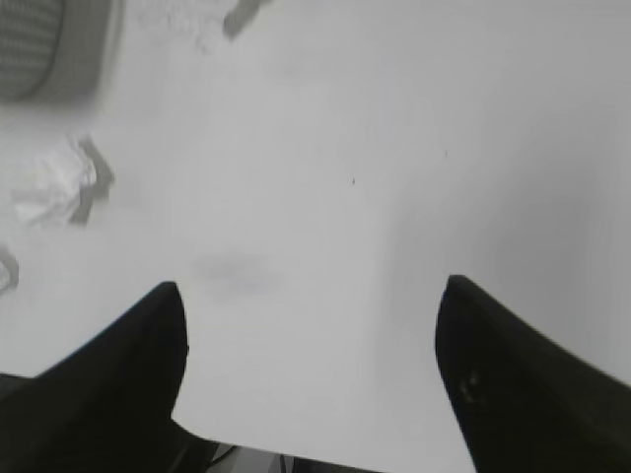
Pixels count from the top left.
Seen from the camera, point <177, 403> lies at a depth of 37.3 centimetres.
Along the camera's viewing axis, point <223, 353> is 36.1 centimetres out.
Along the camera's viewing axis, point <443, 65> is 31.0 centimetres out.
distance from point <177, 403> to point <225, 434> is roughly 4.3 centimetres
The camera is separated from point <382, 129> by 32.1 centimetres.
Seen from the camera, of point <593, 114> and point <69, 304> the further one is point <69, 304>.
